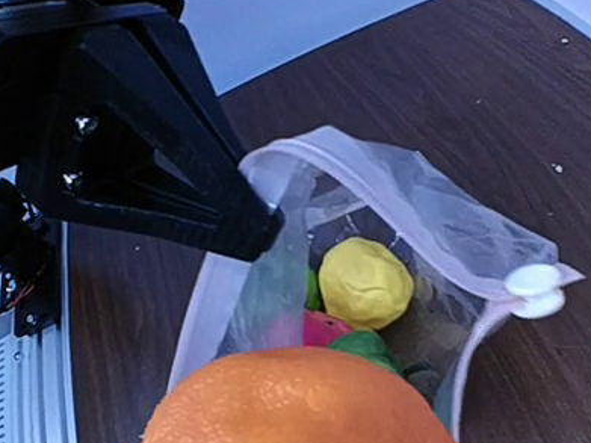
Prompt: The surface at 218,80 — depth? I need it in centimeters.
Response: Approx. 71.8 centimeters.

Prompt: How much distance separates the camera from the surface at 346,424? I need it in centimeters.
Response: Approx. 7.7 centimeters.

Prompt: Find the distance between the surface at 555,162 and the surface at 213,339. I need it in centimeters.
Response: Approx. 40.3 centimeters.

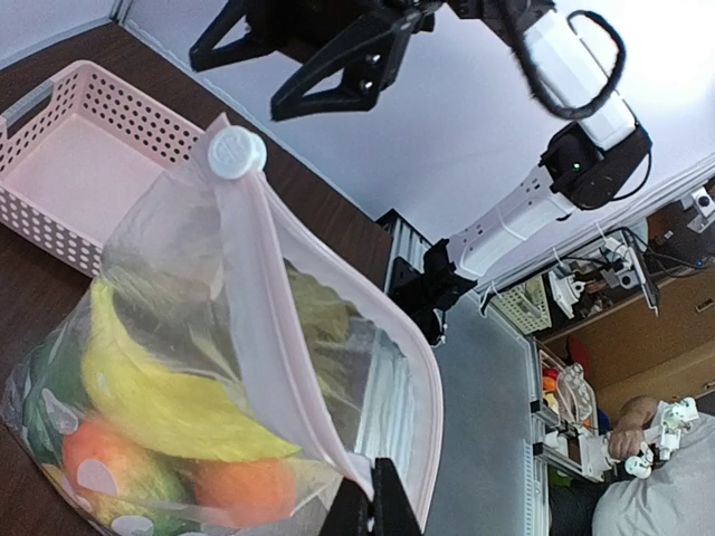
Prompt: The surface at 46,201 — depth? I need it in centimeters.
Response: Approx. 30.1 centimeters.

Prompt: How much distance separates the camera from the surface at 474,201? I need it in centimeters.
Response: Approx. 73.3 centimeters.

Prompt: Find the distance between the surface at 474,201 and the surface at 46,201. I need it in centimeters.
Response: Approx. 71.7 centimeters.

